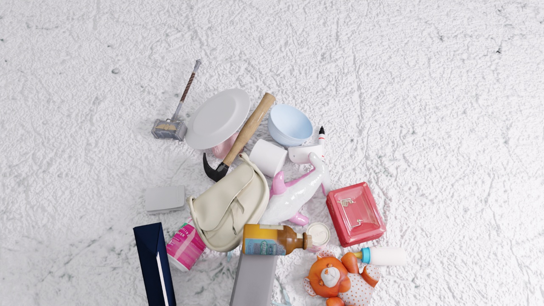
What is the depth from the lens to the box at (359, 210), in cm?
110.0
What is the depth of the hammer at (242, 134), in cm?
115.9
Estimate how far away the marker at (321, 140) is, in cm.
123.6
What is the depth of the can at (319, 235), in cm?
107.1
